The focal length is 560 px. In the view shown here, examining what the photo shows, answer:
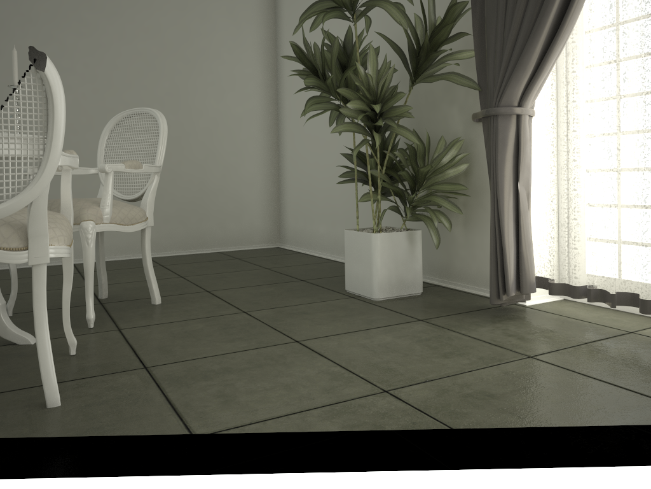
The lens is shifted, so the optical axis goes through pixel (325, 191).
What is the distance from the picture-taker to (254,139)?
5.29m

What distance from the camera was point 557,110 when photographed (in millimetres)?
2506

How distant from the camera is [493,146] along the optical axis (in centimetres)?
250

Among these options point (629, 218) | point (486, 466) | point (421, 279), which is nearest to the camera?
point (486, 466)

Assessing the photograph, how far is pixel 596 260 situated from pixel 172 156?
3613mm

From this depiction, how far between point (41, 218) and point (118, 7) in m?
3.61

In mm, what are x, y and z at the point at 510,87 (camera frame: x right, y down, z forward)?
(802, -450, 2437)

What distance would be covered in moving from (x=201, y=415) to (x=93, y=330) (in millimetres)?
1143

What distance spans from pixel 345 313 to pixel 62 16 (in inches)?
137

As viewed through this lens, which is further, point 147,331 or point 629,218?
point 147,331

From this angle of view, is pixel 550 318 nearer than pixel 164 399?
No

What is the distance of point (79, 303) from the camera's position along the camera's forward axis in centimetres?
302

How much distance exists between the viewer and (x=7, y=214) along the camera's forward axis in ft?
5.03

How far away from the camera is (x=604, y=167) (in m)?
2.37

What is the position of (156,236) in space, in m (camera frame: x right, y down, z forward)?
(-1.46, 0.39, 4.87)

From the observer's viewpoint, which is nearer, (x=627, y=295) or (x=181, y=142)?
(x=627, y=295)

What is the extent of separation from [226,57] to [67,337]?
355 cm

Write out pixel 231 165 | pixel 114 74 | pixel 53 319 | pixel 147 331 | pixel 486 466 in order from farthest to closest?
pixel 231 165, pixel 114 74, pixel 53 319, pixel 147 331, pixel 486 466

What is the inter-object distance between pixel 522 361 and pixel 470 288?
121cm

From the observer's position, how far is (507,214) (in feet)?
8.11

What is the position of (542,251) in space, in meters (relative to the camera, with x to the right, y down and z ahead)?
(1.04, 0.29, 2.69)

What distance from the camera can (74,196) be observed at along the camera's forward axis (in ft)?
14.9

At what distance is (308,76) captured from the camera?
9.37ft
